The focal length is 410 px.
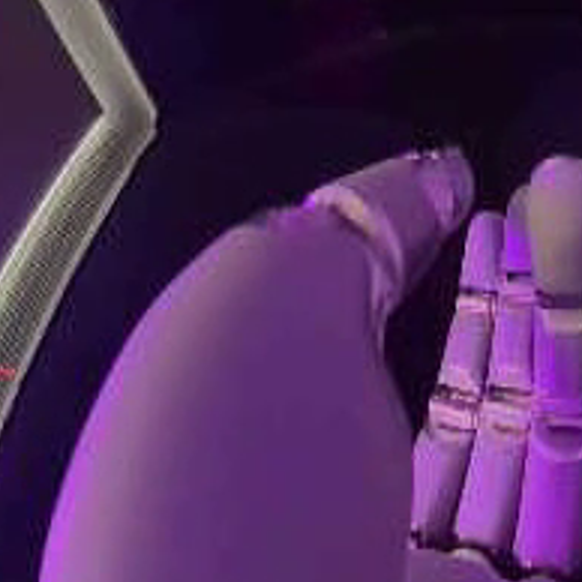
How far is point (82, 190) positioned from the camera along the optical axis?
5.396ft

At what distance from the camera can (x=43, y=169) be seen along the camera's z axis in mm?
1593

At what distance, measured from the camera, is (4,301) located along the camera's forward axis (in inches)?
58.65

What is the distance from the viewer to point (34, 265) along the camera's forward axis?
60.92 inches

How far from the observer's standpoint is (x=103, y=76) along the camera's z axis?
170.6 cm

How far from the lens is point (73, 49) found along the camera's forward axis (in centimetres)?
163.5
